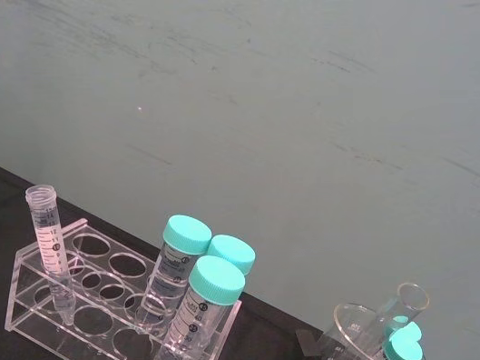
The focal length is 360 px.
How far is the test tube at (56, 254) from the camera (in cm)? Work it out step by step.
Actual span ≈ 1.6 cm
Edge pixels: (42, 258), (65, 252)
Span in pixels = sqrt((65 - 42)^2 + (258 - 252)^2) = 24 px
Depth = focal length * actual span / span in pixels = 360 * 1.6 / 24 = 24.0 cm
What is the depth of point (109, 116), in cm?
77.6
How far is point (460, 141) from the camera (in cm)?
59.2
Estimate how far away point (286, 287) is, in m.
0.807
